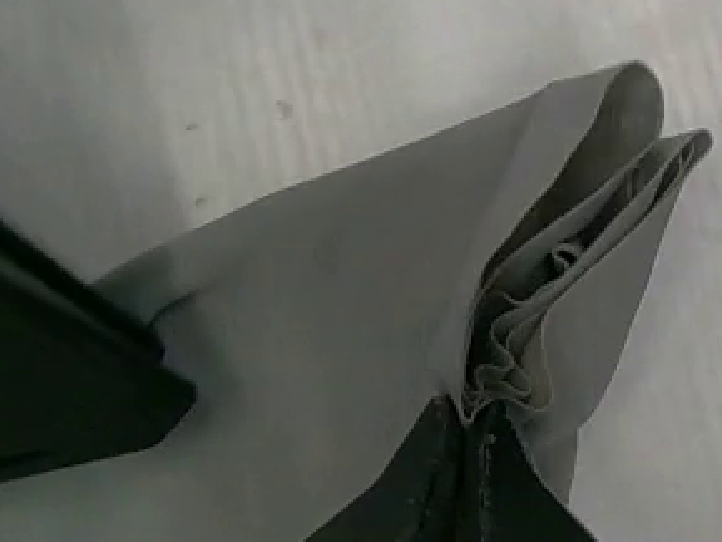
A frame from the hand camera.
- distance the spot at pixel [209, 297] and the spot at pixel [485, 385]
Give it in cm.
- roughly 6.3cm
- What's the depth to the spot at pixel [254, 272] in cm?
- I'd estimate 18.6cm.
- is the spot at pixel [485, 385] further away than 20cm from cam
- No.
